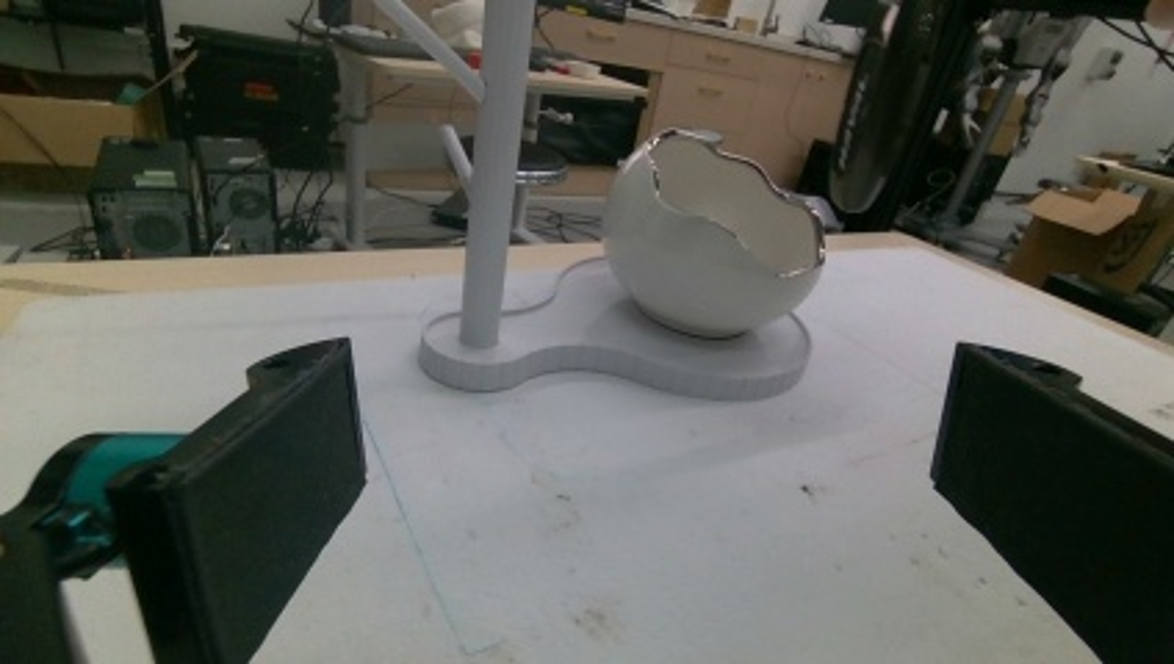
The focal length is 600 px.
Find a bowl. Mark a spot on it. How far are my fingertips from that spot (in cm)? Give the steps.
Where the fingertips would meet: pixel (638, 371), depth ≈ 11.4 cm
Bowl: pixel (710, 236), depth ≈ 30.8 cm
Ahead = object depth - fingertip depth = 30.8 - 11.4 = 19.4 cm
Right of the fingertips ≈ 5.3 cm
Down from the fingertips ≈ -5.6 cm
Distance = √(ahead² + right² + down²) = √(19.4² + 5.3² + (-5.6)²) = 20.9 cm
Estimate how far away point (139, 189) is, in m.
1.20
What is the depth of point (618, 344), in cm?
34.0
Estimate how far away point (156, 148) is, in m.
1.44
